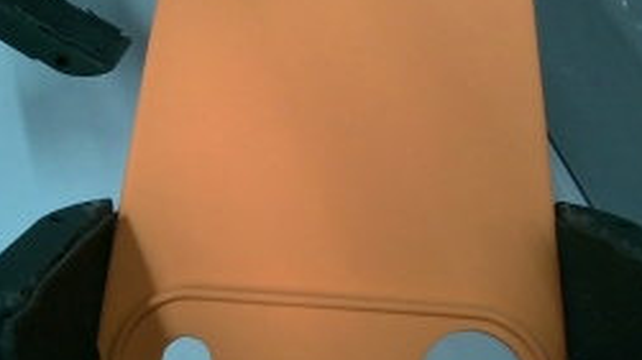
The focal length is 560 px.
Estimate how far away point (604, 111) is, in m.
0.173
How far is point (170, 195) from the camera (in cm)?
8.6
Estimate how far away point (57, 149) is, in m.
0.181
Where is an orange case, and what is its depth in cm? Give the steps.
Pixel: (336, 233)
Edge pixels: (124, 188), (548, 188)
Size in the image = 548 - 124 = 424 px
Real size: about 6.5 cm
Depth = focal length * real size / size in the image = 560 * 6.5 / 424 = 8.6 cm
